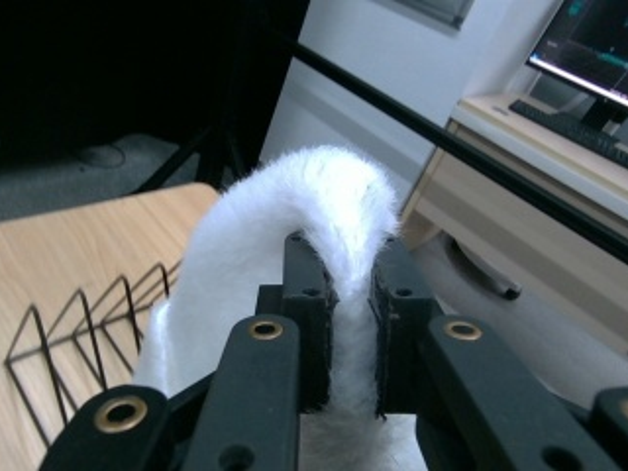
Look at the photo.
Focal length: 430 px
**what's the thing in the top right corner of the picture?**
a computer monitor

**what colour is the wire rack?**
black

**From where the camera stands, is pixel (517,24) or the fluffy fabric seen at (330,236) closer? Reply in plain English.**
Looks like the fluffy fabric seen at (330,236).

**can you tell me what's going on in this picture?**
a dark robot gripper is holding a fluffy white item near a wooden table with a wire rack on it, and there's a desk with a computer in the background.

